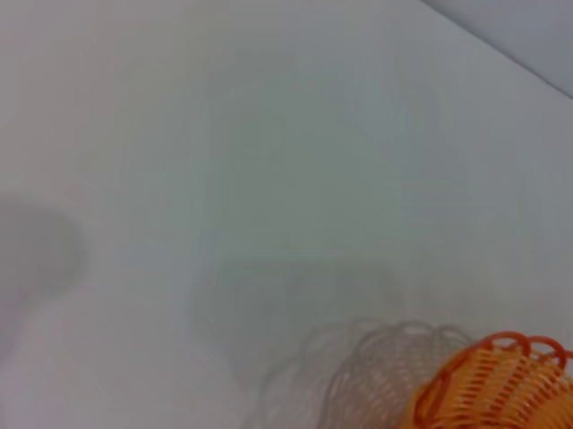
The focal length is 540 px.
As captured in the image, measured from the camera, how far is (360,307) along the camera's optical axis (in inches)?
11.35

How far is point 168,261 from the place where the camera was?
8.86 inches

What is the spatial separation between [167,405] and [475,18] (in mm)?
423

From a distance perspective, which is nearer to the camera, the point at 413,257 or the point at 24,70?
the point at 24,70

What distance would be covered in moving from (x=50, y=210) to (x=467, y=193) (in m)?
0.296

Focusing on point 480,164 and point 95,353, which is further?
point 480,164

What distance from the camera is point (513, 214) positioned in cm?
43.2

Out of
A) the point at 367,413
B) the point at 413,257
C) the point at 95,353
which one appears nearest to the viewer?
the point at 95,353

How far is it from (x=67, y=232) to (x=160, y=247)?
0.037 meters

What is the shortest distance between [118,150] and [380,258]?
15.9 cm

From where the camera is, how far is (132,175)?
0.228 meters

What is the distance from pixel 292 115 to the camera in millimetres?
305

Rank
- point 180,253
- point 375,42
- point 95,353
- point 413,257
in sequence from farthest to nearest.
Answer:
1. point 375,42
2. point 413,257
3. point 180,253
4. point 95,353

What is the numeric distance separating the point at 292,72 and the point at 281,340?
156 millimetres

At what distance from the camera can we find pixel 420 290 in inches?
12.80

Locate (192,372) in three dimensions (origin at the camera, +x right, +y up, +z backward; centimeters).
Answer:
(-3.5, -6.1, -21.5)

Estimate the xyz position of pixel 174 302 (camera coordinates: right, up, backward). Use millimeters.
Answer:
(-43, -35, -221)

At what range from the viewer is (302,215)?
11.17 inches

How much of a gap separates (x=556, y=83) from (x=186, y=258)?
502 millimetres

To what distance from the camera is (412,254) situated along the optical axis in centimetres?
33.2

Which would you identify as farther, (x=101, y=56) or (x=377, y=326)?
(x=377, y=326)

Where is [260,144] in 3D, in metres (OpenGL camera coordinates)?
(-0.010, 0.038, -0.282)

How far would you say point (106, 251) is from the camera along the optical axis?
0.210m
